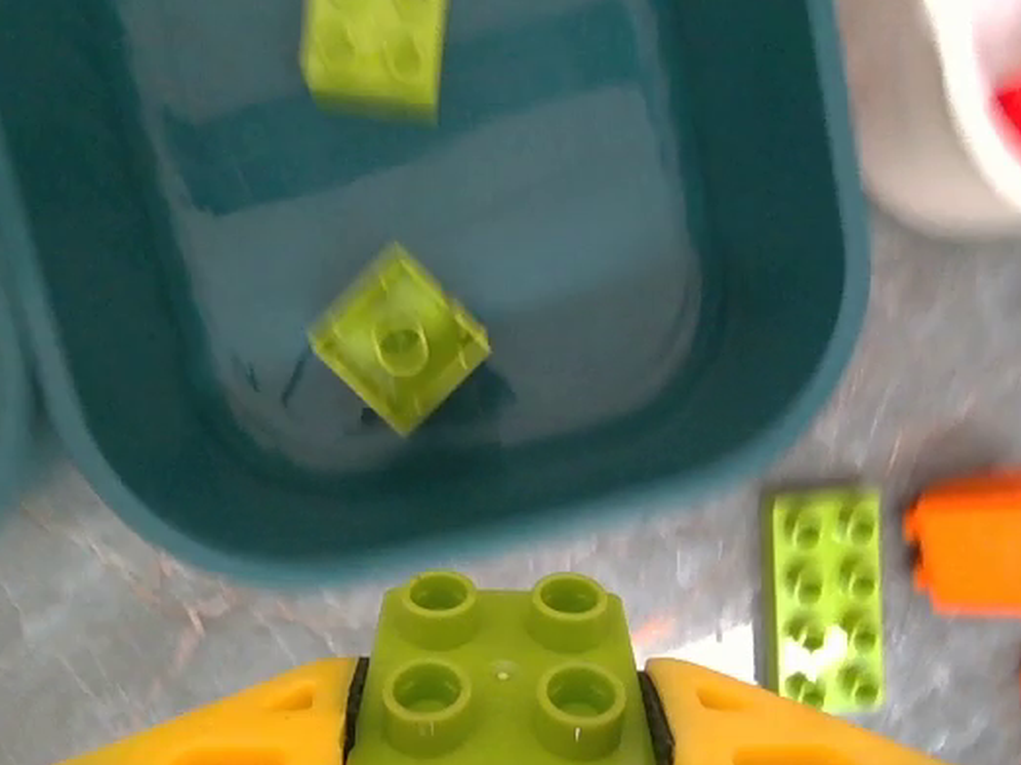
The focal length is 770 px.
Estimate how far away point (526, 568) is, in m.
0.22
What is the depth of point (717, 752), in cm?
6.8
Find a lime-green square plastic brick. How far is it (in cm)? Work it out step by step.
Position in the image: (500, 762)
Edge pixels: (356, 727), (647, 727)
Apparent size = 647 - 356 = 291 px
Actual size ≈ 2.8 cm
Depth = focal length · actual size / apparent size = 770 · 2.8 / 291 = 7.4 cm
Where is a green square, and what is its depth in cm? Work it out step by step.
Position in the image: (397, 338)
Edge pixels: (347, 289), (451, 390)
Apparent size = √((451 - 347)² + (390 - 289)²) = 145 px
Actual size ≈ 3.5 cm
Depth = focal length · actual size / apparent size = 770 · 3.5 / 145 = 18.6 cm
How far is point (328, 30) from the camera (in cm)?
18.4
